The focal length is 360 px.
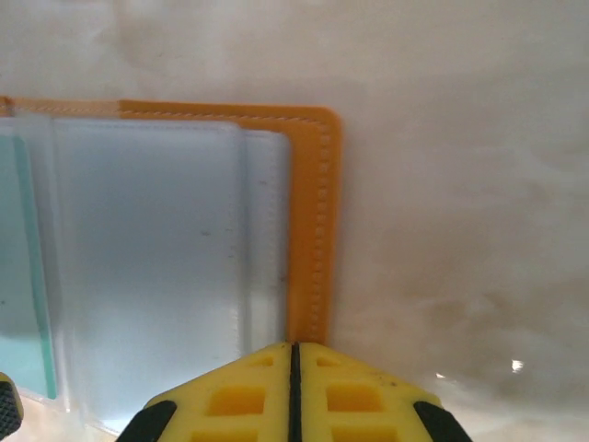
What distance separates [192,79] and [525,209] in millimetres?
85

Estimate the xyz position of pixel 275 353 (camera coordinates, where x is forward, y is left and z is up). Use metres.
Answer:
(0.083, 0.004, -0.029)

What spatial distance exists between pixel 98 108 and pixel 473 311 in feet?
0.373

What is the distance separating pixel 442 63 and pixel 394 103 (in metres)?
0.012

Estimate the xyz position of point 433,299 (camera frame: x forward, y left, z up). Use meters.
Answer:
(0.086, -0.033, -0.018)

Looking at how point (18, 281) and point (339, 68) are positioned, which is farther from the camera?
point (18, 281)

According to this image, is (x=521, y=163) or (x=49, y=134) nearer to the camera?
(x=521, y=163)

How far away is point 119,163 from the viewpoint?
0.325 feet

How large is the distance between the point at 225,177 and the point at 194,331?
1.78 inches

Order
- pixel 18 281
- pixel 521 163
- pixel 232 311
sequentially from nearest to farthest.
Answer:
pixel 521 163, pixel 232 311, pixel 18 281

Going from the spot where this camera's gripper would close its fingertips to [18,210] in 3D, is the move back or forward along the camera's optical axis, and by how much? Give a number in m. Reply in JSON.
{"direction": "forward", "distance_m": 0.021}

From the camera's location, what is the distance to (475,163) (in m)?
0.078

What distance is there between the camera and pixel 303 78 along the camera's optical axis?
8.5cm

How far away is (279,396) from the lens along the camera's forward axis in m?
0.065

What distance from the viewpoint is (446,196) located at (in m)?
0.081

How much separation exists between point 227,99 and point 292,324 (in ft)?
0.199

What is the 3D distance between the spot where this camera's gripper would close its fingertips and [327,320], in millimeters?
13

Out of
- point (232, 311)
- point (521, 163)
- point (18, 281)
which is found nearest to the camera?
point (521, 163)

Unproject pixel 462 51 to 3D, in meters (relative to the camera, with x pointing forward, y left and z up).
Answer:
(0.074, -0.035, 0.036)

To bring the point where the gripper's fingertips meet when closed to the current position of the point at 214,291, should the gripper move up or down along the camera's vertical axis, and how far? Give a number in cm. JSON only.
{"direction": "up", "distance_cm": 1.7}

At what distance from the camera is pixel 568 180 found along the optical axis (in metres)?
0.073

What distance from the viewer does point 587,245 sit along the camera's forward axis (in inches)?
2.94

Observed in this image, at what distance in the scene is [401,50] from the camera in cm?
7.8

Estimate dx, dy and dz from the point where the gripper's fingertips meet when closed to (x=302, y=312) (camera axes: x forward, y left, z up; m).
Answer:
(0.002, -0.001, 0.012)

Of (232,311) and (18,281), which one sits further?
(18,281)

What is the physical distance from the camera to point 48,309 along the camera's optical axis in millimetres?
119

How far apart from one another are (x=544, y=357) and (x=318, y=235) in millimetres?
59
